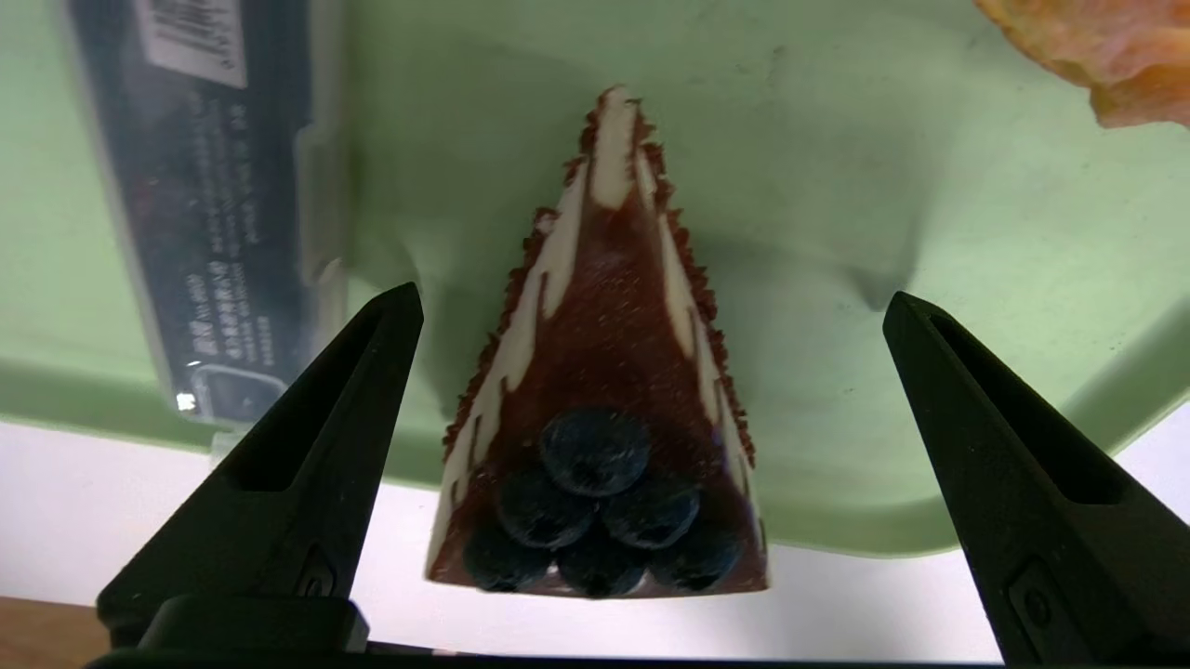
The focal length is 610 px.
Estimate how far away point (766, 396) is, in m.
0.147
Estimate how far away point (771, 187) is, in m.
0.111
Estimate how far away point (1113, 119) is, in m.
0.075
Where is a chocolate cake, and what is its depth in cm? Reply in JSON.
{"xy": [597, 505], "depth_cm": 9.0}
